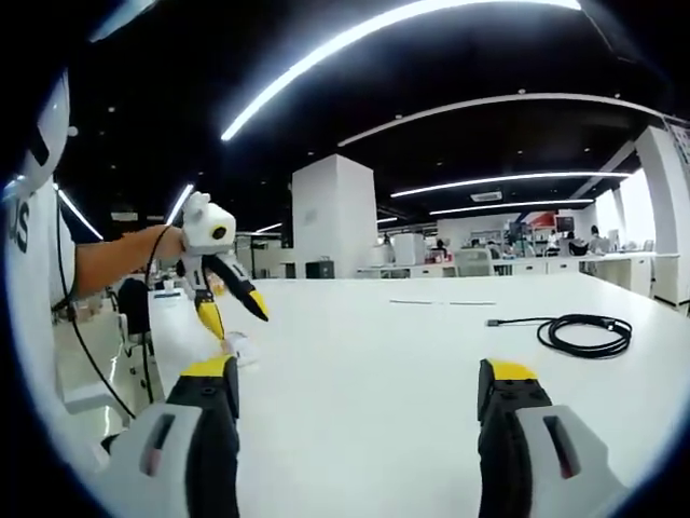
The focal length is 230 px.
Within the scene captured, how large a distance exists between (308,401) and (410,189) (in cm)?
534.3

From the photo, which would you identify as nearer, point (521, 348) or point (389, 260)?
point (521, 348)

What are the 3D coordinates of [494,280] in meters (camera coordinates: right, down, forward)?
(0.608, 0.075, 0.879)

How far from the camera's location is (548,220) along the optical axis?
4.364 meters

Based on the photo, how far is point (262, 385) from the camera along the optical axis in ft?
0.663

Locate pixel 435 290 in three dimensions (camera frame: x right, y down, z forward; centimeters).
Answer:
(28.0, 10.0, 78.5)

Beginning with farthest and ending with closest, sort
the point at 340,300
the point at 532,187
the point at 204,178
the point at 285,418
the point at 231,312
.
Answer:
1. the point at 532,187
2. the point at 204,178
3. the point at 340,300
4. the point at 231,312
5. the point at 285,418

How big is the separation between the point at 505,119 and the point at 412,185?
9.459 ft

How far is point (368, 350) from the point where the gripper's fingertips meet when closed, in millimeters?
189

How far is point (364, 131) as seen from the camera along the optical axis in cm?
293.4

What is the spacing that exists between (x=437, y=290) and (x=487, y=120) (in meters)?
3.164

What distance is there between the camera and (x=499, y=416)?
0.191ft

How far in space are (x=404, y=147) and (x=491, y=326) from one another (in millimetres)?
3823

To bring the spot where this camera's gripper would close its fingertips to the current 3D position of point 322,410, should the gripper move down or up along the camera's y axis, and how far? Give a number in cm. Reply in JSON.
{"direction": "down", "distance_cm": 7.1}

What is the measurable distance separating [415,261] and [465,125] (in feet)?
7.326

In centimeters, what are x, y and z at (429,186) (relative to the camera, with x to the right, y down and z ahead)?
(165.4, -176.4, 482.7)

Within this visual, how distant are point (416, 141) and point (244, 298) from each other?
3791 millimetres

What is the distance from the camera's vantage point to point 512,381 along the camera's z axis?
75 mm

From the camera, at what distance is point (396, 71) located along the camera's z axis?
5.761ft

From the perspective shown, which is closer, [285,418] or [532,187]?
[285,418]

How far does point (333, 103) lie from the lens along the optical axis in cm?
227.8

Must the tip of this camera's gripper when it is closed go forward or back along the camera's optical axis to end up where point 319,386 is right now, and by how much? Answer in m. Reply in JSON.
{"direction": "forward", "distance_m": 0.079}

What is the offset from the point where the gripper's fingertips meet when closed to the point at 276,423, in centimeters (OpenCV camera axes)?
(-7.7, 7.5, 1.4)

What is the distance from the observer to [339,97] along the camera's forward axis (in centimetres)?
218.4

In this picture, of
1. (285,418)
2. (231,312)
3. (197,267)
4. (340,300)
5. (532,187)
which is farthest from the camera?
(532,187)

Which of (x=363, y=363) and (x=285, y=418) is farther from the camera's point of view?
(x=363, y=363)

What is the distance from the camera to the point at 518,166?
11.725ft
